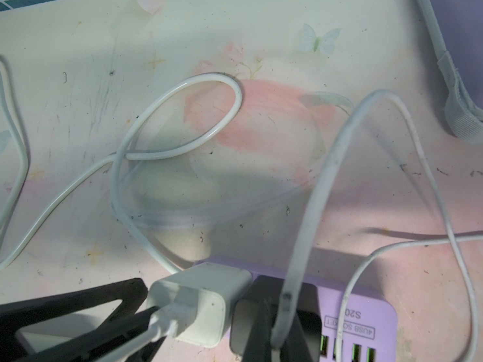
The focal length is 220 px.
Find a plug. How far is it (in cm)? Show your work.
Location: (206, 288)
Edges: (162, 279), (230, 314)
Span in pixels = sqrt((230 - 162)^2 + (314 - 279)^2) = 76 px
True span ≈ 4.2 cm
Distance from the camera = focal length * true span / span in pixels = 220 * 4.2 / 76 = 12.2 cm
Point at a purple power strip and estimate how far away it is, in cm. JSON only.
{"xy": [370, 325], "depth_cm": 15.3}
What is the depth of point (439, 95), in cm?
20.1
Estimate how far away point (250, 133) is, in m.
0.230
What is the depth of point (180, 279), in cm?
12.5
